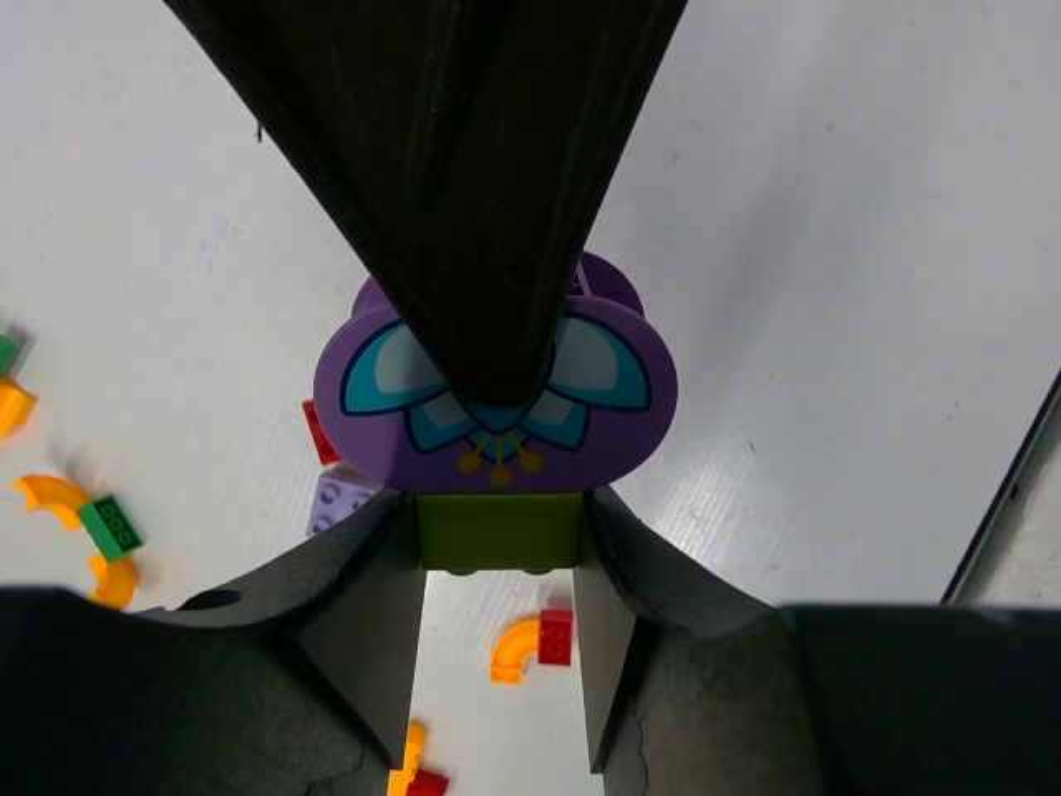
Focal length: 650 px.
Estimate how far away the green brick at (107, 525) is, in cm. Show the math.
Actual size ≈ 3.1 cm
Edges: (93, 501), (125, 554)
Size in the image = √((125 − 93)² + (554 − 501)²) = 62 px
Depth = focal length × actual size ÷ size in the image = 650 × 3.1 ÷ 62 = 32.5 cm
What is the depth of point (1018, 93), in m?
0.276
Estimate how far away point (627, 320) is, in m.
0.107
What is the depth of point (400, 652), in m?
0.111
